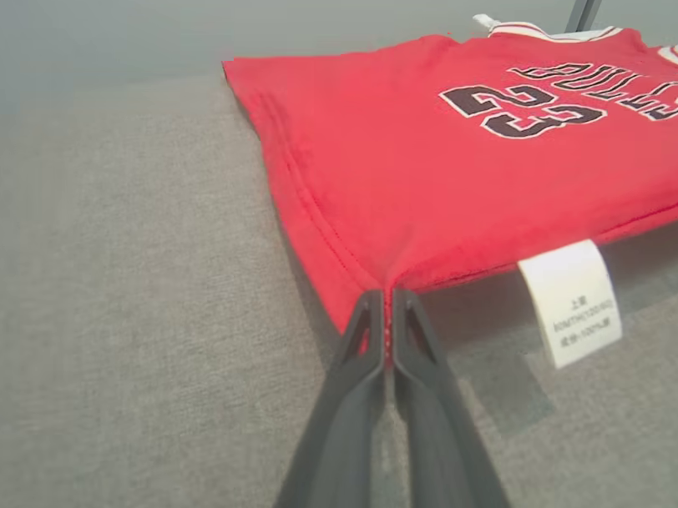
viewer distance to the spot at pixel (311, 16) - 58.2 centimetres
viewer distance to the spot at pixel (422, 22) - 62.5 centimetres
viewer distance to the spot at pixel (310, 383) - 16.2 centimetres
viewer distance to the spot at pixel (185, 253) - 20.8 centimetres
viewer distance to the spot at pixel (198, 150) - 26.6 centimetres
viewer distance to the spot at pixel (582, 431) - 14.7 centimetres
